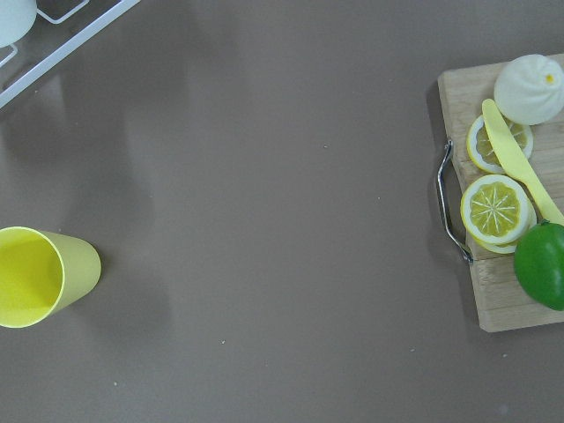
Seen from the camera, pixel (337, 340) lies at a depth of 382 mm.
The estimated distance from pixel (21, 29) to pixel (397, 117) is 326 mm.
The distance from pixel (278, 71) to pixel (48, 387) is 372 mm.
